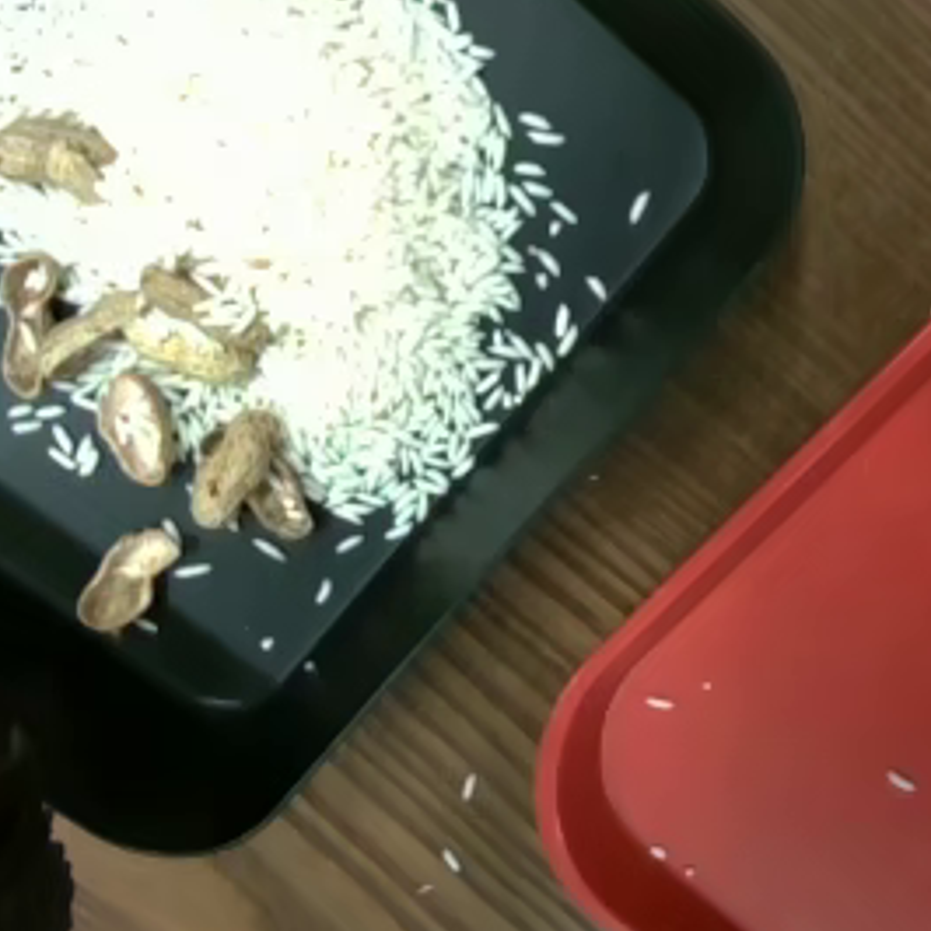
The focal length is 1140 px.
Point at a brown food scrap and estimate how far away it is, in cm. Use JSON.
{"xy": [120, 596], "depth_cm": 23.8}
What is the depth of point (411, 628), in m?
0.222
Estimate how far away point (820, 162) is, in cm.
22.8
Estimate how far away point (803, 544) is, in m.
0.247
